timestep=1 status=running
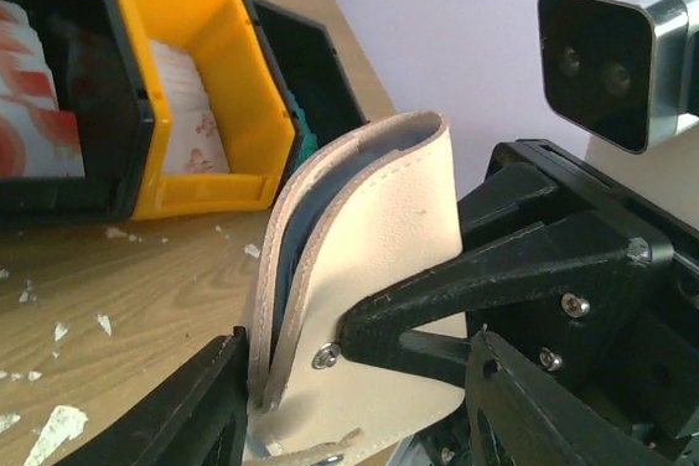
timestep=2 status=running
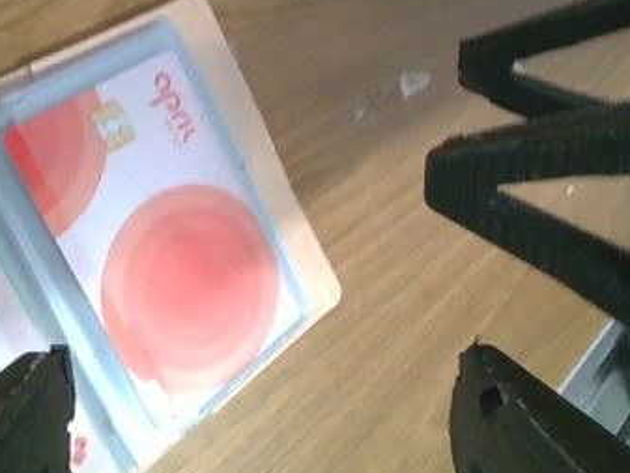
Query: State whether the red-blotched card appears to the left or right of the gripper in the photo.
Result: Left
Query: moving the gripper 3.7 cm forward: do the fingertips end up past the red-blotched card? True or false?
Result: False
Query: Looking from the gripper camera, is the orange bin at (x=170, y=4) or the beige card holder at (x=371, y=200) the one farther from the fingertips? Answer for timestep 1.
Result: The orange bin
